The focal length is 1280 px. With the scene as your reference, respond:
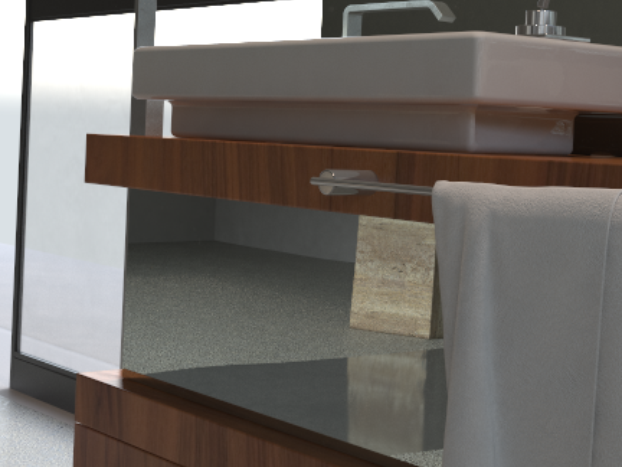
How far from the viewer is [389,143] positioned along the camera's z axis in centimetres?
173

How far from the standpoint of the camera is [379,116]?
5.72 ft

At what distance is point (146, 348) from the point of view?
6.77 ft

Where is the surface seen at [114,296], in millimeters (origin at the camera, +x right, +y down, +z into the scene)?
(-1437, 463, 9340)

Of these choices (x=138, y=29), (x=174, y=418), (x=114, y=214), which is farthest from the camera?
(x=114, y=214)

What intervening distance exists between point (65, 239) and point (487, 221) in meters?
4.51

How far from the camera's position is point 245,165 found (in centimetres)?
179

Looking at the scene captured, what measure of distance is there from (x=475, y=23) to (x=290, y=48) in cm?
41

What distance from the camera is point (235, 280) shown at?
1.89 m

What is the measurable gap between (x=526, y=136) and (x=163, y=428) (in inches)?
27.3

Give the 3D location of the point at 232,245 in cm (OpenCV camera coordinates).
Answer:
(-12, 2, 189)

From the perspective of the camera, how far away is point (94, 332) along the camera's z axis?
8.30 metres

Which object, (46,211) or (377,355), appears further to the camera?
(46,211)

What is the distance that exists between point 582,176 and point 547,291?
0.48 feet

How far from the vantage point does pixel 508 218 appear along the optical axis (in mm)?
1333

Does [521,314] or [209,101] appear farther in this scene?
[209,101]

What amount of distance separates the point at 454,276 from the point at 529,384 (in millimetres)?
139

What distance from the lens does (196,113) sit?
6.73ft

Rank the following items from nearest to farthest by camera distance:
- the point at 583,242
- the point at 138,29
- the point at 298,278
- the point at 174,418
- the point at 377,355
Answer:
1. the point at 583,242
2. the point at 377,355
3. the point at 298,278
4. the point at 174,418
5. the point at 138,29

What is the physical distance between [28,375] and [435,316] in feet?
6.50

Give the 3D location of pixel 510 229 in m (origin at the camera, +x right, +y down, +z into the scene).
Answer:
(0.20, -0.01, 1.33)

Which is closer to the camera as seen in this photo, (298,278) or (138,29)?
(298,278)

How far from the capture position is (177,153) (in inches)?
75.1
